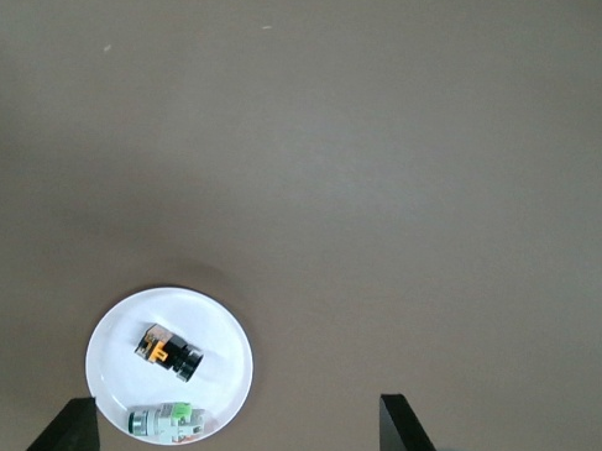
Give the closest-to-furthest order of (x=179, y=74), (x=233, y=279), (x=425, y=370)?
(x=179, y=74) → (x=233, y=279) → (x=425, y=370)

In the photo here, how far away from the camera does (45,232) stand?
0.502m

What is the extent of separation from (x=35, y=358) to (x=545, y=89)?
64.7 centimetres

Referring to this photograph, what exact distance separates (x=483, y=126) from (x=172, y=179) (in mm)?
348

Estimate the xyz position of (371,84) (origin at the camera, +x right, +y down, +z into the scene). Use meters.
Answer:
(0.075, -0.152, 0.523)

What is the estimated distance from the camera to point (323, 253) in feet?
1.776

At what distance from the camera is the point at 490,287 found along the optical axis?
0.569m

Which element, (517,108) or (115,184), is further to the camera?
(517,108)

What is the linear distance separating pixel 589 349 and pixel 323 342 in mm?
324

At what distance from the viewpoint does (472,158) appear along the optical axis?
547 mm

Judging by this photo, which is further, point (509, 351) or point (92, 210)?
point (509, 351)

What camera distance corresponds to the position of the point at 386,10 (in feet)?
1.688

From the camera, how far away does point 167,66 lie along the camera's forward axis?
49.5 centimetres

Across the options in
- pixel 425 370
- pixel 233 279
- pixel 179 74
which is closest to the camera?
pixel 179 74

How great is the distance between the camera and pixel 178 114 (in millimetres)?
503

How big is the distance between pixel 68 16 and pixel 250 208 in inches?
10.74

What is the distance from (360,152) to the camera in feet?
1.742

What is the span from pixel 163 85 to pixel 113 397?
0.353 metres

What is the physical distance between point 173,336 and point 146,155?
0.201m

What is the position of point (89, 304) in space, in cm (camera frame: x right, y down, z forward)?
(-23.6, 8.8, 51.8)

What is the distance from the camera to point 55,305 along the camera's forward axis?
0.513 meters

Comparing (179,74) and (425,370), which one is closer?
(179,74)

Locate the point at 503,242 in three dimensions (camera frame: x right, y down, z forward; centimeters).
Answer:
(23.2, 2.0, 56.4)
